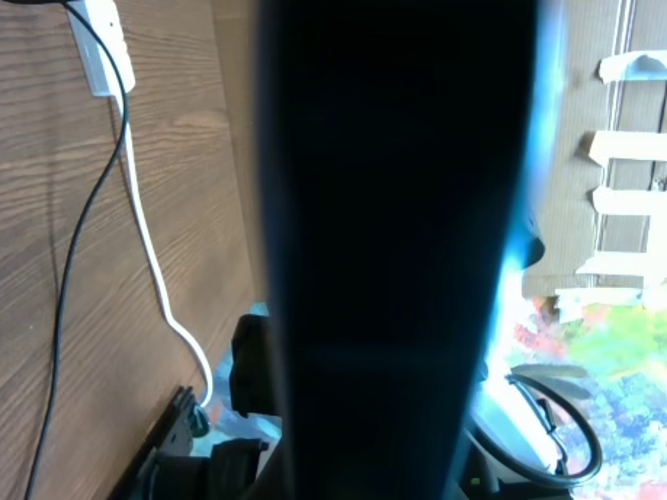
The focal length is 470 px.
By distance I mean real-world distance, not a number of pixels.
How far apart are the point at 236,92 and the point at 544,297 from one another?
0.816m

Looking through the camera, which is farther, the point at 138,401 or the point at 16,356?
the point at 138,401

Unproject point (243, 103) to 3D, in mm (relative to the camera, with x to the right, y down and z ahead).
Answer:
(-196, -319, 1036)

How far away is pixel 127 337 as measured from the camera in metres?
0.567

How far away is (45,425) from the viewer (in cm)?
43.4

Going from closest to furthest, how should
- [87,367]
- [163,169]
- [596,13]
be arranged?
[87,367], [163,169], [596,13]

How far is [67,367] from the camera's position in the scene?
0.465 metres

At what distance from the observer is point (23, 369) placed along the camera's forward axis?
41.2 centimetres

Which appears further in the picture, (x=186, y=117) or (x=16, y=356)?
(x=186, y=117)

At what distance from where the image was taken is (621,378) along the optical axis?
1.114 m

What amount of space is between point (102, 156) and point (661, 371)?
1239 millimetres

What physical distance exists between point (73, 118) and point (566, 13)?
82.4 centimetres

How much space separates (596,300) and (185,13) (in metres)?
1.012

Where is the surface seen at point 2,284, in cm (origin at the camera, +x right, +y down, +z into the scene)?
(-27.4, 2.8, 39.3)

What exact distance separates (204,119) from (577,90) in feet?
2.271

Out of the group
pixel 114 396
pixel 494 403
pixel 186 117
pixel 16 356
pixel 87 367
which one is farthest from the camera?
pixel 186 117

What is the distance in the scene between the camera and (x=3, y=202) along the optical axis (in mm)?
396

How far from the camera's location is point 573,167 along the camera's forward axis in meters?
0.941

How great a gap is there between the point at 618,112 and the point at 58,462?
40.42 inches

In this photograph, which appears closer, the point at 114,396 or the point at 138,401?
the point at 114,396

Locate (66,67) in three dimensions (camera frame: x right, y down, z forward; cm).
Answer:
(-26.9, -18.4, 47.8)

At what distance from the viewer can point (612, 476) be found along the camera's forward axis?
122.2 centimetres

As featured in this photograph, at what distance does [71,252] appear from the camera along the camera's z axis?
1.568 feet
